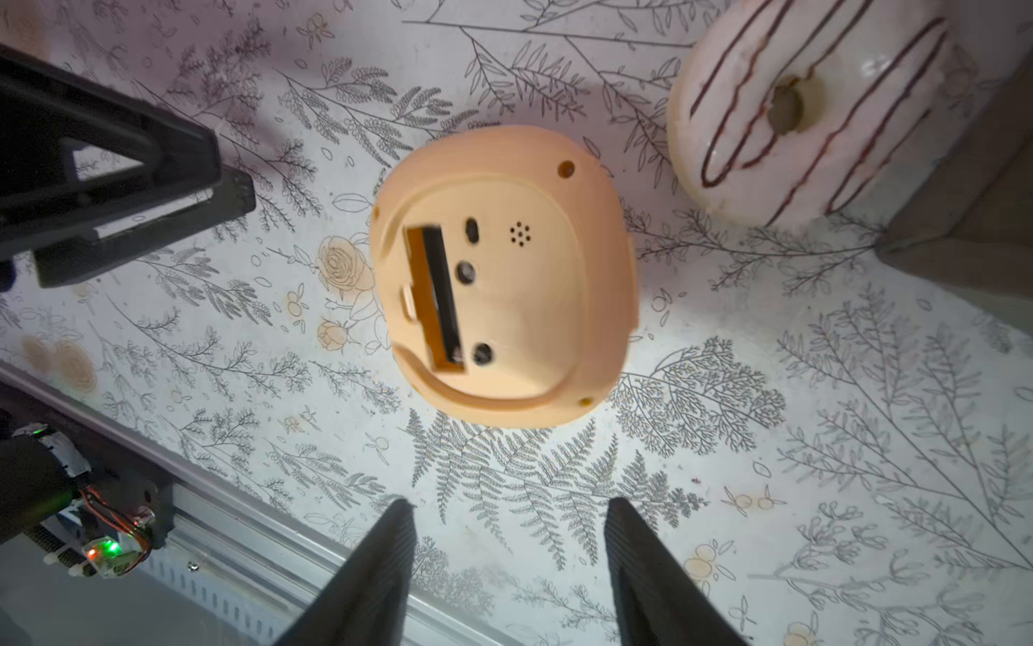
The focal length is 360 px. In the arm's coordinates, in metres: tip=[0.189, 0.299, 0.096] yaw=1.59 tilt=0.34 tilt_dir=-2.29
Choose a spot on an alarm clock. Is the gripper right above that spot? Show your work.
Alarm clock: at (503, 247)
Where the gripper would land: (557, 384)
Gap right in the image ~ -0.011 m
Gap up in the image ~ 0.064 m
Image right, in the arm's axes = (cos(yaw), sin(yaw)) = (cos(1.59), sin(1.59)) = (-0.019, 1.000)
Image up, in the arm's axes = (-sin(yaw), cos(yaw)) = (-1.000, -0.019)
Move = gap right * image right + gap up * image up = -0.011 * (-0.019, 1.000) + 0.064 * (-1.000, -0.019) = (-0.064, -0.012) m
Target = tip + move = (0.189, 0.299) + (-0.064, -0.012) = (0.125, 0.287) m
Distance to move = sqrt((-0.064)**2 + (-0.012)**2) = 0.065 m
Lined up (within 0.02 m)? 0.065 >= 0.02, so no
